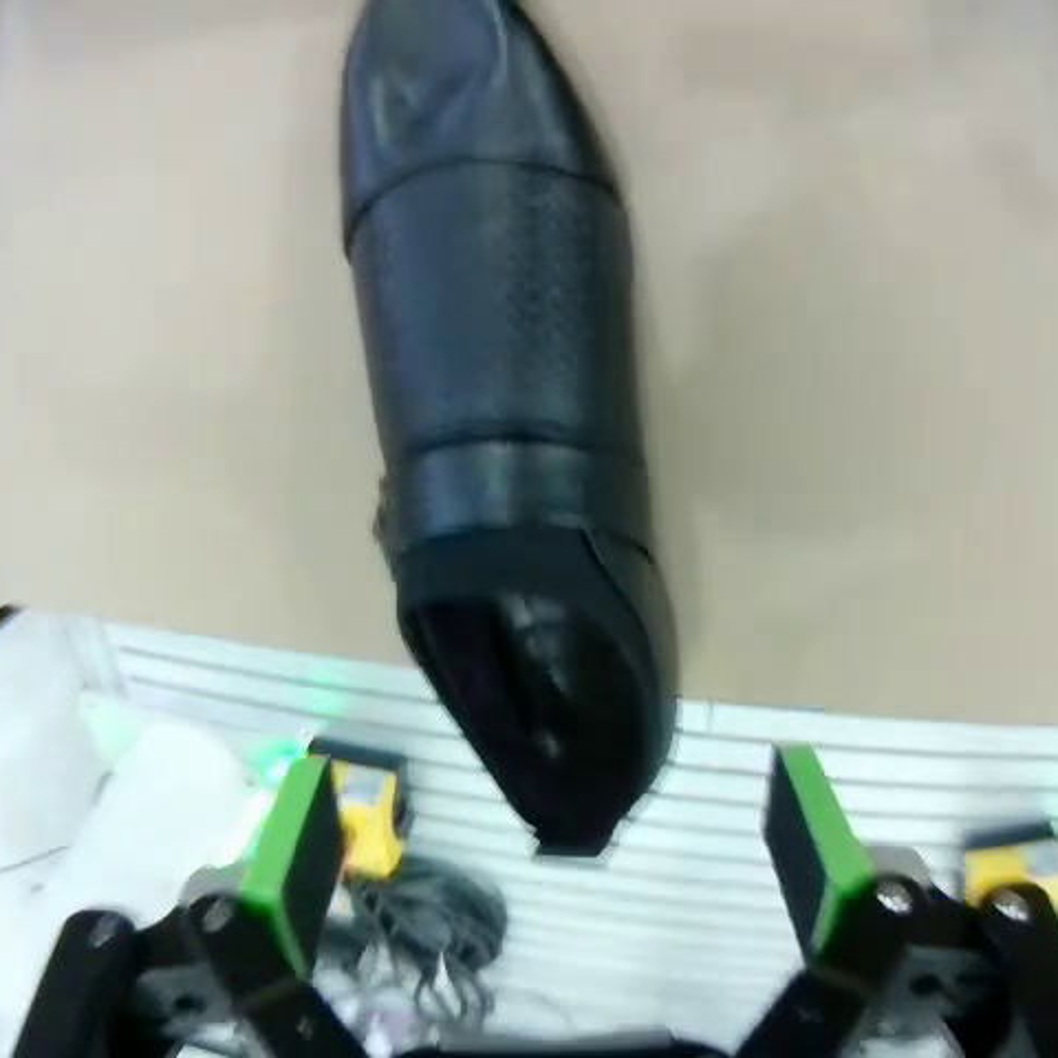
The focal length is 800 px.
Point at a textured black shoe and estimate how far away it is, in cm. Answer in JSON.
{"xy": [481, 197], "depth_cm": 19.4}
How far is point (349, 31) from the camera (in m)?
0.216
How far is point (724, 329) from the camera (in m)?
0.245
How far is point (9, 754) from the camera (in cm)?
67.7
